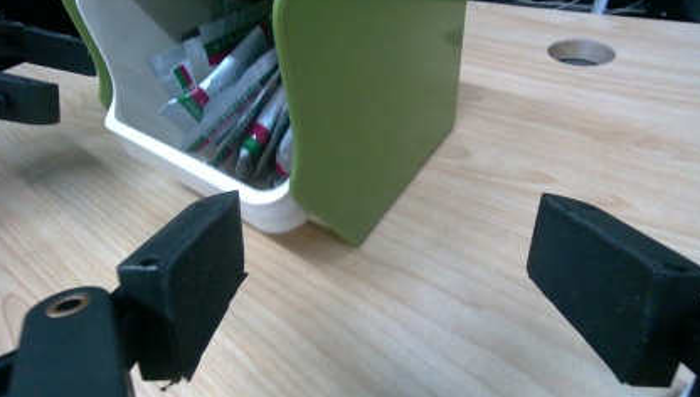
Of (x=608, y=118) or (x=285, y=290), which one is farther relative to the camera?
(x=608, y=118)

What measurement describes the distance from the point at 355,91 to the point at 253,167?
65 millimetres

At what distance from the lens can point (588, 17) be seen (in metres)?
0.346

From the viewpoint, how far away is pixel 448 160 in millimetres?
229

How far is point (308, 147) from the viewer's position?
12.5cm

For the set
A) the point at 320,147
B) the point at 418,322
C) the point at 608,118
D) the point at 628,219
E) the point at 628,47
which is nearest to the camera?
the point at 320,147

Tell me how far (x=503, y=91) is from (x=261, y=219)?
0.222 metres

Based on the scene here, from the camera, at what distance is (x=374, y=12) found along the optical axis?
0.130 m

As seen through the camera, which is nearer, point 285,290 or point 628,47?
point 285,290

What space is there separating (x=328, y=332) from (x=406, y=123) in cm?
10.6

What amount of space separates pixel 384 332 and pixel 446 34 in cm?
15.0

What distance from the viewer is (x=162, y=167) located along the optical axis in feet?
0.568

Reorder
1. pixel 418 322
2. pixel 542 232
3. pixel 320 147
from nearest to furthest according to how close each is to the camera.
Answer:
1. pixel 542 232
2. pixel 320 147
3. pixel 418 322

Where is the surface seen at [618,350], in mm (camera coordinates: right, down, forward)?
(50, 29, 68)

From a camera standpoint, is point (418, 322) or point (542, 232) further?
point (418, 322)

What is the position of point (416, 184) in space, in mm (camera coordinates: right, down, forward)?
(39, -9, 218)

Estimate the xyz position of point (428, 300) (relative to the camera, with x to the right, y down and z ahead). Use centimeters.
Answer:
(3.5, 4.6, 16.5)

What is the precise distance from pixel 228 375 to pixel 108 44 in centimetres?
16.7

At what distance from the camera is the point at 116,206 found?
23.5cm

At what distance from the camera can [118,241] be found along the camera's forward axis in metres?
0.213

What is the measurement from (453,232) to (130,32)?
0.195m

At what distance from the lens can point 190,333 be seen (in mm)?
68

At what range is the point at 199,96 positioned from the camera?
184 mm
